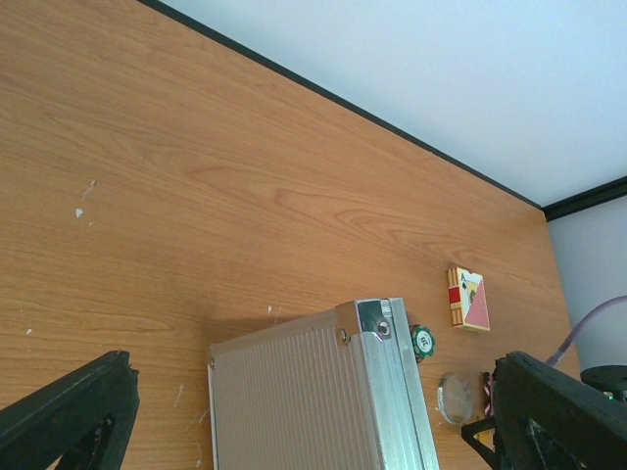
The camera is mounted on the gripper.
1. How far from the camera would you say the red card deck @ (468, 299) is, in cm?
58.2
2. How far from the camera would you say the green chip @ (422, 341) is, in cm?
48.4
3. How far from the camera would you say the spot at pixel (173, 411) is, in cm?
33.3
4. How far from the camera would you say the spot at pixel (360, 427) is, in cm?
16.6
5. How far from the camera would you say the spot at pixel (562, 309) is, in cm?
77.7
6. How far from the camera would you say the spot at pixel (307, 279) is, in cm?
45.8
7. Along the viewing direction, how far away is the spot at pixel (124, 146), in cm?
38.9
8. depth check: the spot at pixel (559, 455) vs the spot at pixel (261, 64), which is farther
spot at pixel (261, 64)
